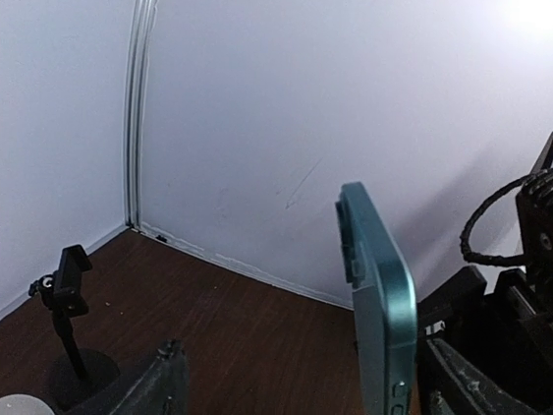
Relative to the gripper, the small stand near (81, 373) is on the left.
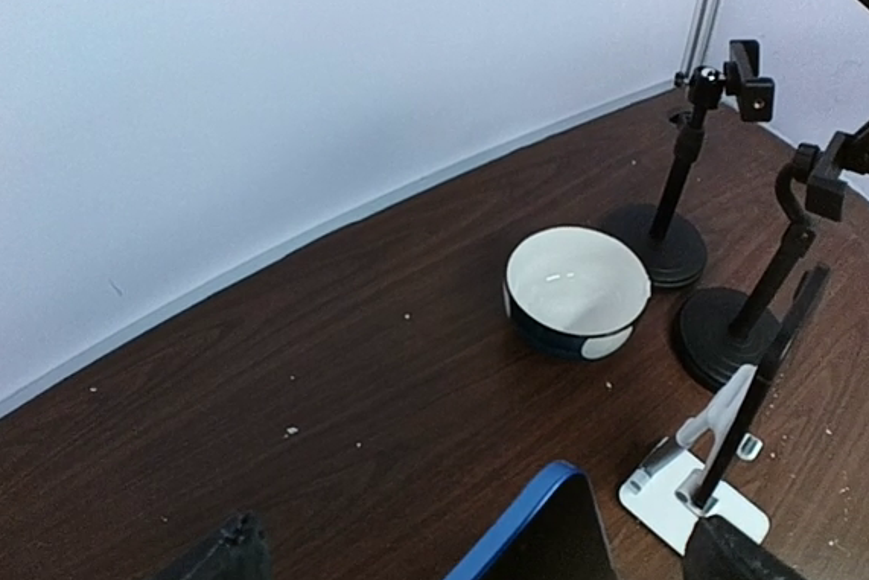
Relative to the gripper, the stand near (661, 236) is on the right.
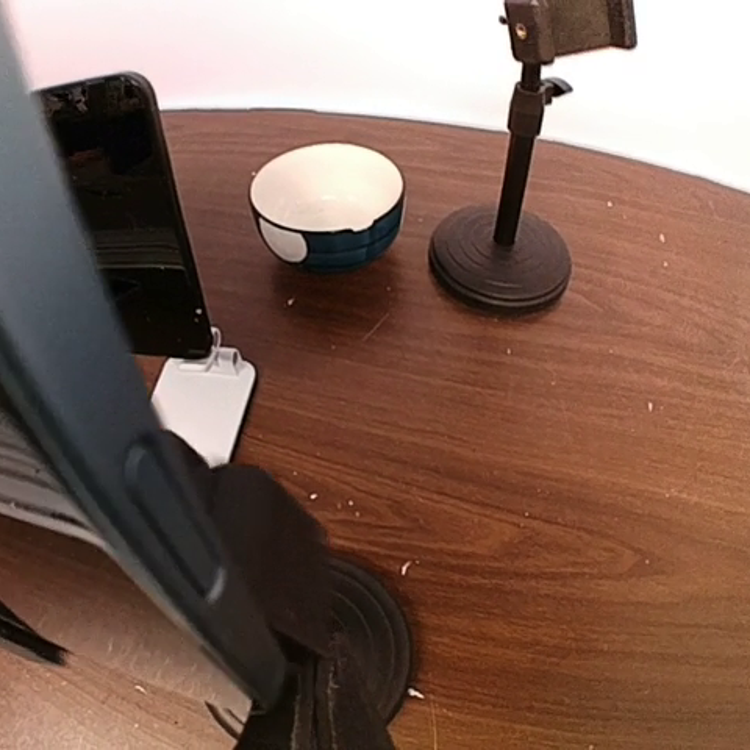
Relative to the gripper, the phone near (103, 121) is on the left.
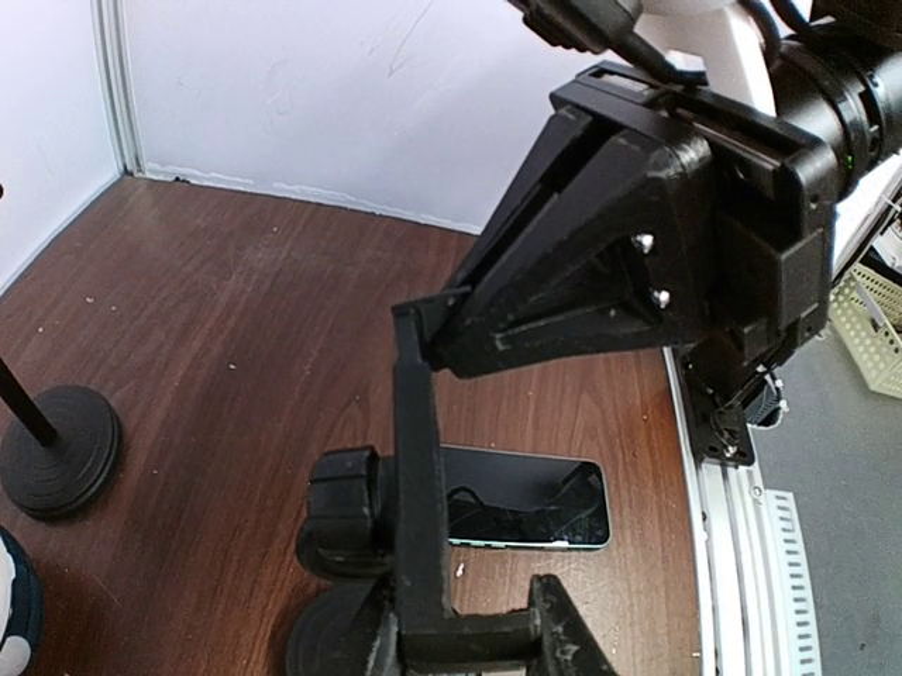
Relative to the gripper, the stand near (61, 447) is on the left.
